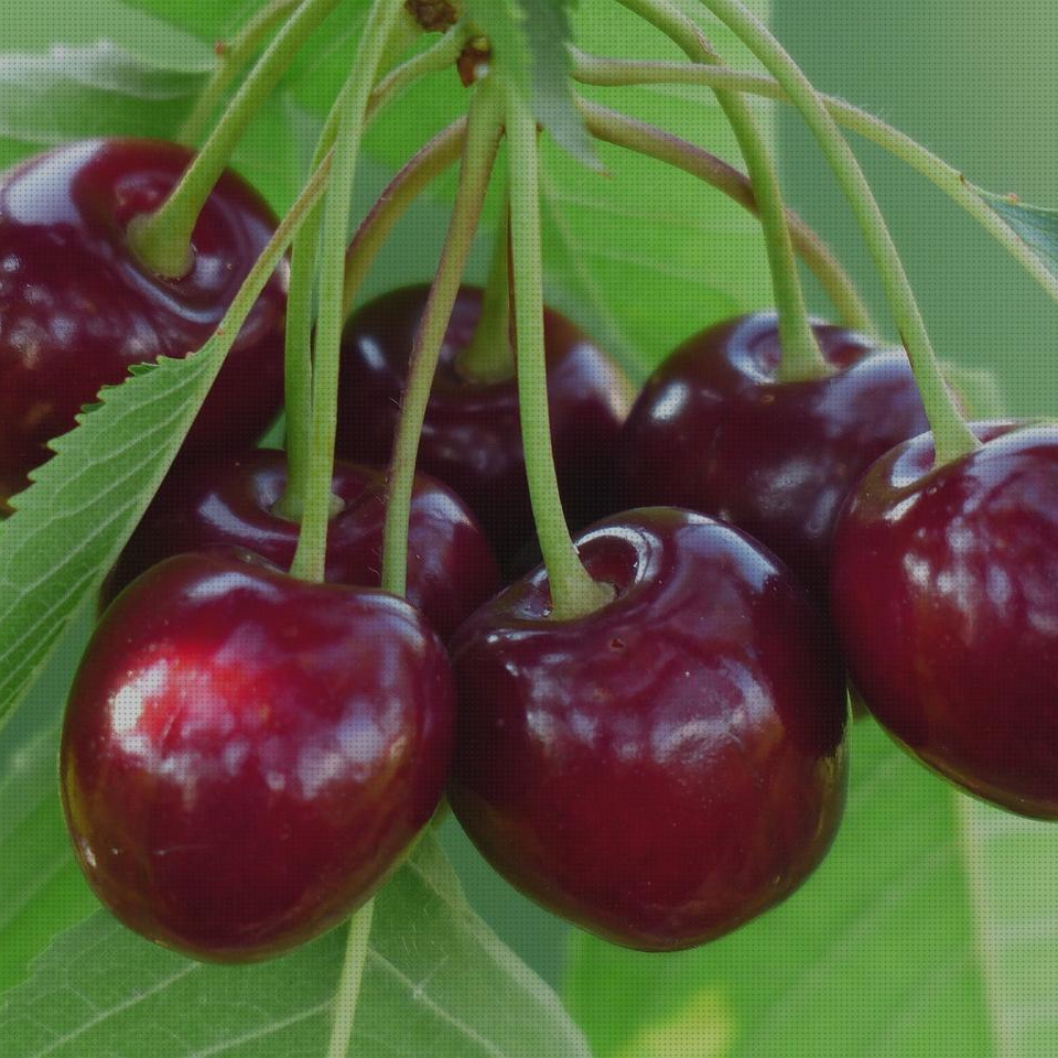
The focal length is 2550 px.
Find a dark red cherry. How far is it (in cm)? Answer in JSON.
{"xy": [654, 732], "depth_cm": 13.9}
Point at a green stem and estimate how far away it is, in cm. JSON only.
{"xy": [536, 377], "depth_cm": 14.5}
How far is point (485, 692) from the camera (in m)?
0.14
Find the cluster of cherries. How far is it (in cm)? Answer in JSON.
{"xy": [485, 673], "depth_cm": 14.3}
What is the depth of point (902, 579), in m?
0.14
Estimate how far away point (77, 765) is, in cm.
13.5
